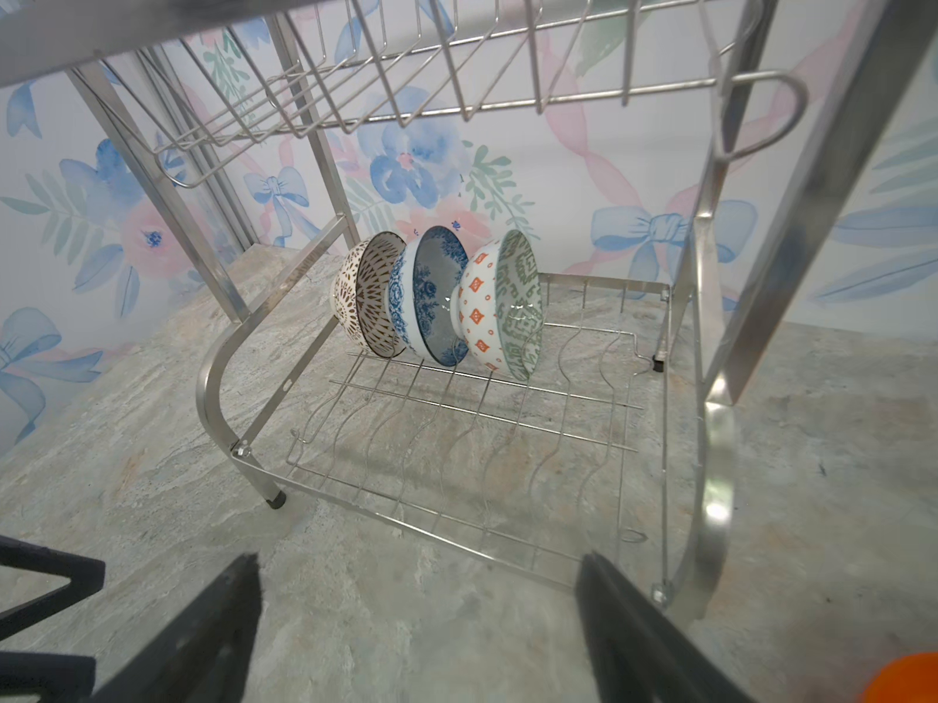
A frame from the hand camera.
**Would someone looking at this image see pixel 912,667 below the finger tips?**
yes

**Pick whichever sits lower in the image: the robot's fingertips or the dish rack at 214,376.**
the robot's fingertips

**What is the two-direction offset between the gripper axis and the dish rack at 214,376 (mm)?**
159 left, 59 down

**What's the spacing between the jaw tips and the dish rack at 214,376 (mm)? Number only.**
255

